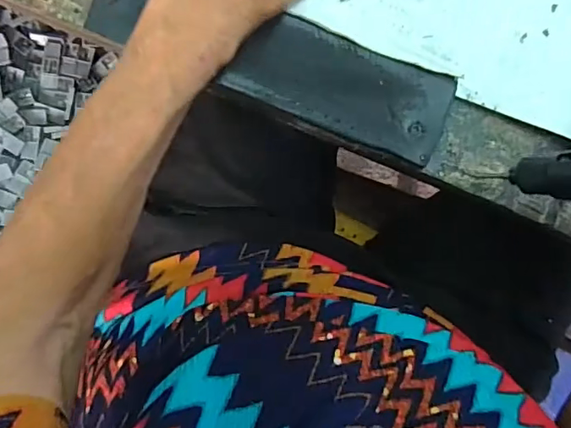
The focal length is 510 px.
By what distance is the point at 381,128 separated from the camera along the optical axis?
29.6 centimetres

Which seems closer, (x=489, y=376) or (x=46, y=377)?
(x=46, y=377)

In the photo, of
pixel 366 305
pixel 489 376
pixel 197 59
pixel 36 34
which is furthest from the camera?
pixel 36 34

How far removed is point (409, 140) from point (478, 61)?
69 millimetres

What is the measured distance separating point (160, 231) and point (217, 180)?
0.057m

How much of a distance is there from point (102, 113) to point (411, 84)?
0.174m

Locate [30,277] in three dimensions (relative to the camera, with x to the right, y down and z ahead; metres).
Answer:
(-0.114, 0.027, 0.235)

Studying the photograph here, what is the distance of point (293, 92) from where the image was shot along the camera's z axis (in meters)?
0.288

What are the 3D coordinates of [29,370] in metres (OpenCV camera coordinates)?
(-0.111, 0.066, 0.233)

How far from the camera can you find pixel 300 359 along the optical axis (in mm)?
281

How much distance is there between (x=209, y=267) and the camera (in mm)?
359

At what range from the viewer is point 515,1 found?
30.7cm

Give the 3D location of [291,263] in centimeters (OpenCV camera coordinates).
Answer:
(0.5, 3.4, 37.2)

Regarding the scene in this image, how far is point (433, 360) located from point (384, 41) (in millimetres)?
188

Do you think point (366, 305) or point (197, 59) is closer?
point (197, 59)

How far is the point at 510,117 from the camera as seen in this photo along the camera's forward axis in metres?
0.307

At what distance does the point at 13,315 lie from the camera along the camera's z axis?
0.763 feet

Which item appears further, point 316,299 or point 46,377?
point 316,299

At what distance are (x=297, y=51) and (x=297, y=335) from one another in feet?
0.524

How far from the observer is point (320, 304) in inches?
12.87

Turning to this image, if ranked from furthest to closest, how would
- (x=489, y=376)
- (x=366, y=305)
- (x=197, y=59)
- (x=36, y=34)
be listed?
(x=36, y=34), (x=366, y=305), (x=489, y=376), (x=197, y=59)

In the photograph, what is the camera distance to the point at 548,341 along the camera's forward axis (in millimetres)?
400

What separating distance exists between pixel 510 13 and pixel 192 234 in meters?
0.259
